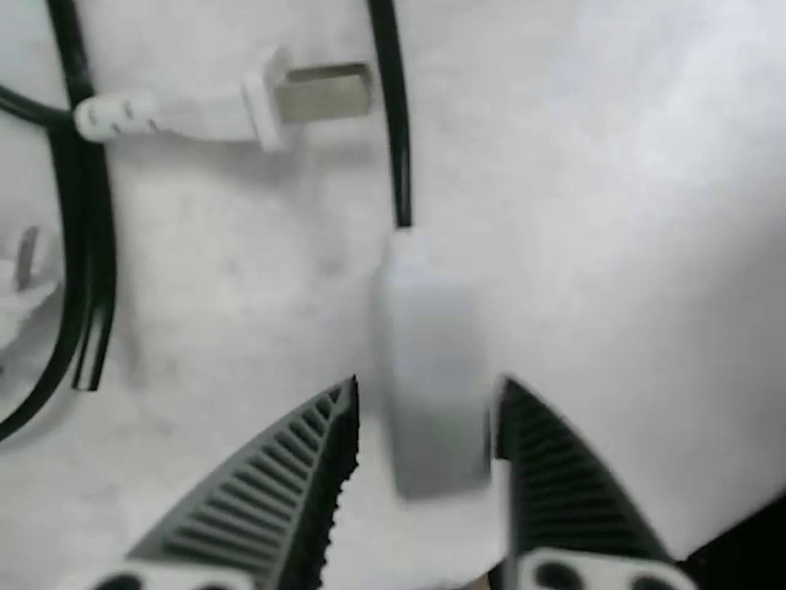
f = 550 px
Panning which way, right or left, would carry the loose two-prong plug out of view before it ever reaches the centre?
right
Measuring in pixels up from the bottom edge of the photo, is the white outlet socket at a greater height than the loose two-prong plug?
no
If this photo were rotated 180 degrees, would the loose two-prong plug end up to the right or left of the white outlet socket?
right
